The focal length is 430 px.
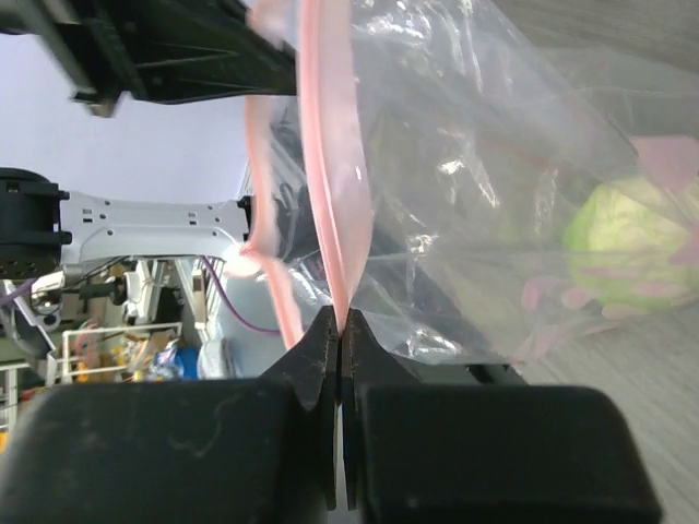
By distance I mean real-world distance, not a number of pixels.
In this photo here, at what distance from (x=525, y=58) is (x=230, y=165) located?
0.601 m

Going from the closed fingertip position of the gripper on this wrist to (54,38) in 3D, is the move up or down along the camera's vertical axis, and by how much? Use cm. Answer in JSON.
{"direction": "up", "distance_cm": 10.9}

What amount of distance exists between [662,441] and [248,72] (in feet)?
1.223

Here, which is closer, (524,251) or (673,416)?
(673,416)

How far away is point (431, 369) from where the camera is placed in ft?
1.584

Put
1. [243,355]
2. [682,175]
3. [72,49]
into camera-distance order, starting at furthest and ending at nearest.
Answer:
[243,355] → [682,175] → [72,49]

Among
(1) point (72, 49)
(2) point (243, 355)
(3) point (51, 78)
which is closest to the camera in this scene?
(1) point (72, 49)

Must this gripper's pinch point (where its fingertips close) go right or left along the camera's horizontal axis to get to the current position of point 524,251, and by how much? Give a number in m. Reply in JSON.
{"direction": "right", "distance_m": 0.157}

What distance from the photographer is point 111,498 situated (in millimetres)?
30

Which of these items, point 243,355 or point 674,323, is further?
point 243,355

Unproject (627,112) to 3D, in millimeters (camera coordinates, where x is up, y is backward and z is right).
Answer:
(114, -324, 212)

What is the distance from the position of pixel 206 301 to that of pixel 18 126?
0.556m

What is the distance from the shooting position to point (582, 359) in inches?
13.94

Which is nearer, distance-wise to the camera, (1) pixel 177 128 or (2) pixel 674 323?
(2) pixel 674 323

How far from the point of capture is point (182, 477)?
0.100ft

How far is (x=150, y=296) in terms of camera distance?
1396 mm

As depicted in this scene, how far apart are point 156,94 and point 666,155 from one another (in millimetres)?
338

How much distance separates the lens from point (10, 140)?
622 millimetres

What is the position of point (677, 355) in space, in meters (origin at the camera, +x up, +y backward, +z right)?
(-0.067, -0.302, 0.233)

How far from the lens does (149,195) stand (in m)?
0.791

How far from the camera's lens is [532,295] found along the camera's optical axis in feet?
1.245

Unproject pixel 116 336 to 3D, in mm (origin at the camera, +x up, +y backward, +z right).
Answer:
(-612, -3448, -1908)

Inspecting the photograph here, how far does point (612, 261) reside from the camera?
0.332 meters

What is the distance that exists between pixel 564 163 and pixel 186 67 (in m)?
0.303

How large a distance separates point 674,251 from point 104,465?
1.206 ft

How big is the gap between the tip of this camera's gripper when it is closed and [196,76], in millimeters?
150

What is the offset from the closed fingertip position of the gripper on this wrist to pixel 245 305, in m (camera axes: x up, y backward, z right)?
(-0.072, -0.733, -0.216)
